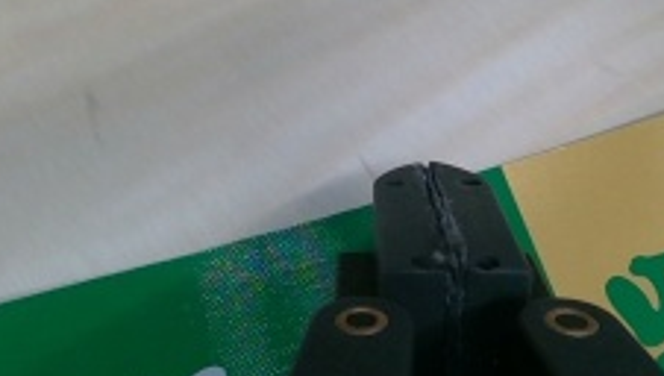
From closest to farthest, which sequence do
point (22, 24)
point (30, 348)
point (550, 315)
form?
1. point (550, 315)
2. point (30, 348)
3. point (22, 24)

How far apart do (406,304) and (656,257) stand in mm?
65

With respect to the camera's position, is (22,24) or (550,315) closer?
(550,315)

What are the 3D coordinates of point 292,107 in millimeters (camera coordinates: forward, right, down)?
(124, -7, -16)

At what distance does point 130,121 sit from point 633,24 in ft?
0.347

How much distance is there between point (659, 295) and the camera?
11.3 centimetres

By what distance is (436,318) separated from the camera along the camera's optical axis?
77 millimetres

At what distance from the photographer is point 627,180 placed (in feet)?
0.396

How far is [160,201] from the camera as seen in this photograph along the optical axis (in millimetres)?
118

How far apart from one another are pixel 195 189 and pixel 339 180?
0.026 m

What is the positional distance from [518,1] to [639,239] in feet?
0.182

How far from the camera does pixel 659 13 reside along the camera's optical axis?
0.134 meters

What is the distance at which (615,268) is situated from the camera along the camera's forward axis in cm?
11.5

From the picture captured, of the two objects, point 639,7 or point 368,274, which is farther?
point 639,7

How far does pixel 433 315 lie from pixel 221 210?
0.053 meters

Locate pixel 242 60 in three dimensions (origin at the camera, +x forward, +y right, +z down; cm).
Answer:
(12.8, -1.8, -2.5)

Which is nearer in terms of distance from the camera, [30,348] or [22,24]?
[30,348]

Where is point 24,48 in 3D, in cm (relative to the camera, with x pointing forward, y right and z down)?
(12.9, -6.0, -2.8)

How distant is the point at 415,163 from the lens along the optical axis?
12.0 centimetres

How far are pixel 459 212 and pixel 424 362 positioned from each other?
2.1 centimetres

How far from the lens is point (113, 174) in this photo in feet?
0.395

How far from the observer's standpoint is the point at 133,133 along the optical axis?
0.123 meters

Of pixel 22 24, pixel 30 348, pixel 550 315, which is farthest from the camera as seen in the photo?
pixel 22 24
